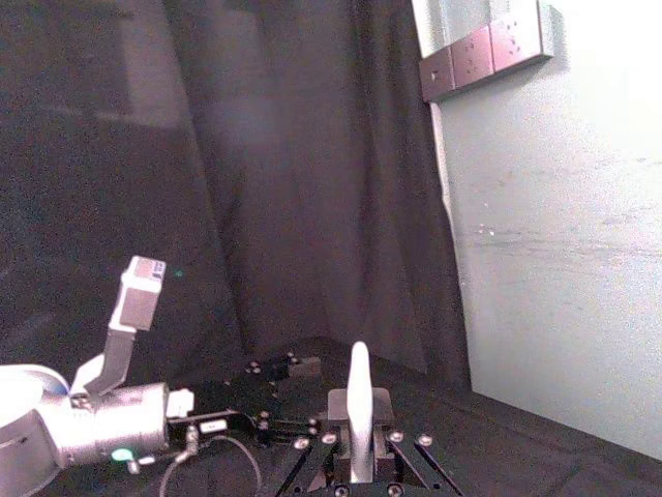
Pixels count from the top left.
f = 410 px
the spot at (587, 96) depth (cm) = 64.7
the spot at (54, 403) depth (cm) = 33.4
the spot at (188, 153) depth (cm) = 76.0
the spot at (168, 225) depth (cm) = 75.5
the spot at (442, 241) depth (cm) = 89.2
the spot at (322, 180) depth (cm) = 87.3
